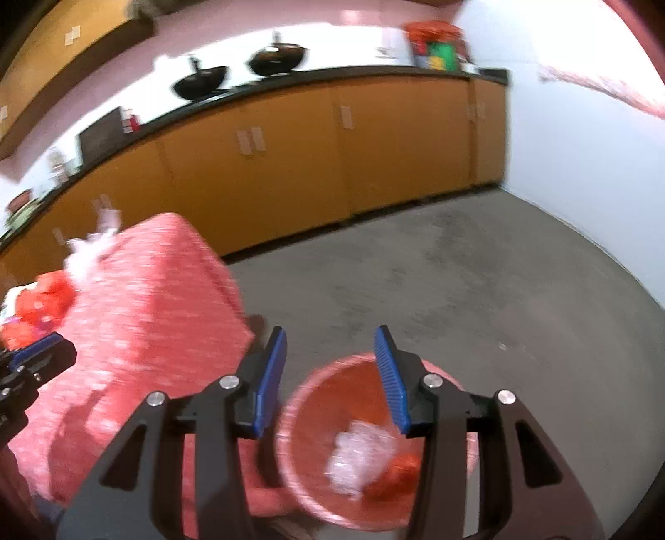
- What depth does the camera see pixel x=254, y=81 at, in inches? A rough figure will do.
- 37 inches, roughly.
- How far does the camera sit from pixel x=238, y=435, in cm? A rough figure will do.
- Close to 6 centimetres.
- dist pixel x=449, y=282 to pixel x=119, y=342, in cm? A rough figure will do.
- That's roughly 94 centimetres.
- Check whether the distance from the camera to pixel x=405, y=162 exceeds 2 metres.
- no
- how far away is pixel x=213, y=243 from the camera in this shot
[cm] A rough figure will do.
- Estimated at 111 centimetres.
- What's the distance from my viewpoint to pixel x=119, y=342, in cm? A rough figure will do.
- It's roughly 18 centimetres from the lens.
